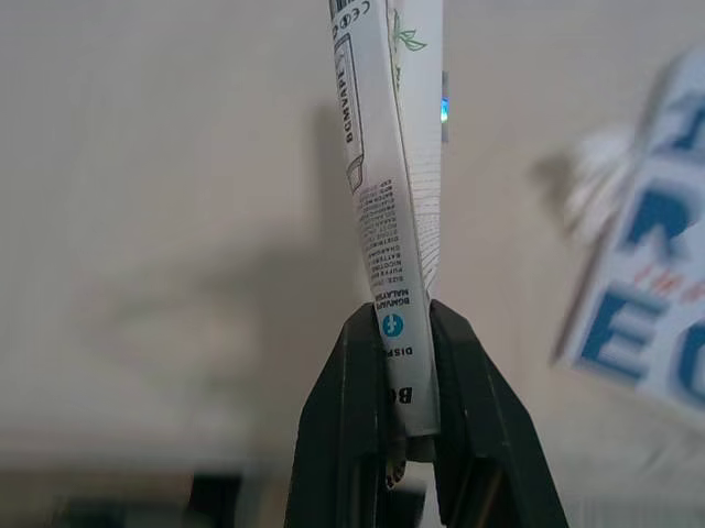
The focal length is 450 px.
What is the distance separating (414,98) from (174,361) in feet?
0.565

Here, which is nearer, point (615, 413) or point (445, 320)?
point (445, 320)

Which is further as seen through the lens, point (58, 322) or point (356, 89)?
point (58, 322)

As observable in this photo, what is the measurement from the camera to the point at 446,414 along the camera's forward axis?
74 mm

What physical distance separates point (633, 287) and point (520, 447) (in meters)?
0.167

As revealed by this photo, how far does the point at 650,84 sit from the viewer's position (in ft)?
0.787

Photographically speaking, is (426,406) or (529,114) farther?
(529,114)

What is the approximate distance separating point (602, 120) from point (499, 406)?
8.78 inches

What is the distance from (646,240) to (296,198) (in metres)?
0.169

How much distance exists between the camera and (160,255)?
0.228 m

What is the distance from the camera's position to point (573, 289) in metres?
0.210

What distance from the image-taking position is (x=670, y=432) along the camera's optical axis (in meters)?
0.190

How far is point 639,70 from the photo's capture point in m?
0.243

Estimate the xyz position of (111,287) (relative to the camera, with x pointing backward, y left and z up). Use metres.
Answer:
(-0.225, 0.125, -0.013)

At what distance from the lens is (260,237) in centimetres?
22.8

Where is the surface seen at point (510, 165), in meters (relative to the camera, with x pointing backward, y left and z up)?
(-0.231, -0.082, 0.051)

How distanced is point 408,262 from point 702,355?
16.8cm

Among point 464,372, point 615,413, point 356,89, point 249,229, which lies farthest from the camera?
point 249,229

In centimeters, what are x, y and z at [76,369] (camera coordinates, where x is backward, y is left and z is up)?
(-21.6, 13.8, -5.3)

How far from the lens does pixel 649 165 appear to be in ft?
0.709

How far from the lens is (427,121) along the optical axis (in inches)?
4.31

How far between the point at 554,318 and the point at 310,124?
161 millimetres

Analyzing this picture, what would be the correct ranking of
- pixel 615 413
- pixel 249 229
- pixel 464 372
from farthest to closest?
pixel 249 229 > pixel 615 413 > pixel 464 372
